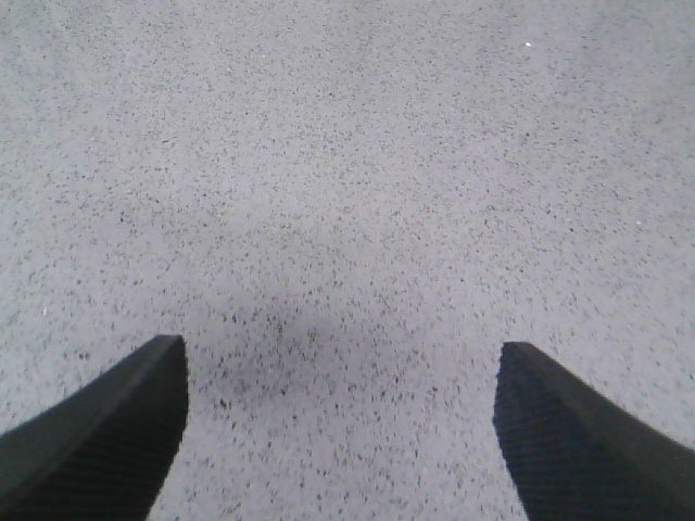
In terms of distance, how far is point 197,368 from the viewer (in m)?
0.302

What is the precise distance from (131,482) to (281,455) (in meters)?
0.203

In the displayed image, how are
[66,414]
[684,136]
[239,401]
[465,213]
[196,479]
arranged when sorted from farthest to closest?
[684,136] > [465,213] > [239,401] > [196,479] > [66,414]

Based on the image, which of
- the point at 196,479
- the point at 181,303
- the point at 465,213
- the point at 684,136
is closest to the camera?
the point at 196,479

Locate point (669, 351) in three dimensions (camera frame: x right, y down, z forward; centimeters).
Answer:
(19.6, 6.2, 32.5)

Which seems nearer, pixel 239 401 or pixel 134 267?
pixel 239 401

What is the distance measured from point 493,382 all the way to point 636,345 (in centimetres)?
9.5

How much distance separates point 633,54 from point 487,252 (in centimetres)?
25.1

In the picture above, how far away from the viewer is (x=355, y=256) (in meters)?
0.344

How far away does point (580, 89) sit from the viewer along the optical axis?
43.5cm

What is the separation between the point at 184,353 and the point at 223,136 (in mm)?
297

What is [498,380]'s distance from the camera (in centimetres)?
11.5

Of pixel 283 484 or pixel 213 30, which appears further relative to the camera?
pixel 213 30

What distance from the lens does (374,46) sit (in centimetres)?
44.7

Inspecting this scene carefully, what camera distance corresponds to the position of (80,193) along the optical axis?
35.6 cm

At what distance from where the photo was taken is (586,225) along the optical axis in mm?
369

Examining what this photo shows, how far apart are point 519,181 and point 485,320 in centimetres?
11.5

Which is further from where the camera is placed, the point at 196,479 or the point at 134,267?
the point at 134,267

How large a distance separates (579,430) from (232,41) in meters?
0.427

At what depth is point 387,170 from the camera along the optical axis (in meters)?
0.382

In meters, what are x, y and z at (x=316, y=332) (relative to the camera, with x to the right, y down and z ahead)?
(-0.016, 0.050, 0.316)

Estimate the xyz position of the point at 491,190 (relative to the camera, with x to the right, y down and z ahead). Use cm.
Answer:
(10.4, -4.1, 37.9)

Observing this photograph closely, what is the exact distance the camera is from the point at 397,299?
1.085 ft
